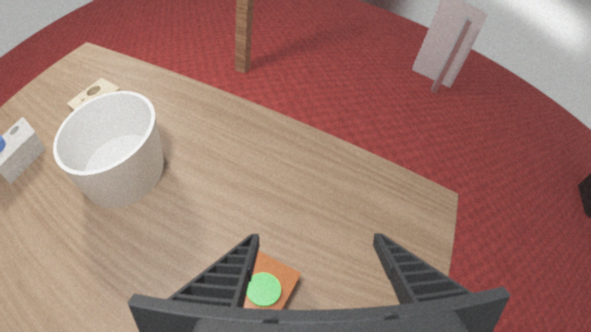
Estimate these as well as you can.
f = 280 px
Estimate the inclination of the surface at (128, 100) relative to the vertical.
3 degrees
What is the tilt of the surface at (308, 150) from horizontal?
0 degrees
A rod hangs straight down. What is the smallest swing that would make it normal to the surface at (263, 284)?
0 degrees
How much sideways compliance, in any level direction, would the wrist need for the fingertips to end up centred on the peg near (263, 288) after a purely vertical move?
1.1 inches
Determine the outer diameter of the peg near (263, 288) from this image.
1.5 inches
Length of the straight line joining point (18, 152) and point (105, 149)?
7.5 inches
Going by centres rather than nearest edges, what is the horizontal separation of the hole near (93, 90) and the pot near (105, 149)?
6.0 inches
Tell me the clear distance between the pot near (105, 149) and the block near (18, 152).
4.9 inches
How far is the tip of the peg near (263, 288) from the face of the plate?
0.4 inches
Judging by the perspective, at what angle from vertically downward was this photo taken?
39 degrees
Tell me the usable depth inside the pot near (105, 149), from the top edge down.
3.5 inches
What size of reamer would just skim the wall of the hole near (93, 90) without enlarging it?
1.2 inches
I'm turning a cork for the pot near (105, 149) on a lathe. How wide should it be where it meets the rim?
6.0 inches
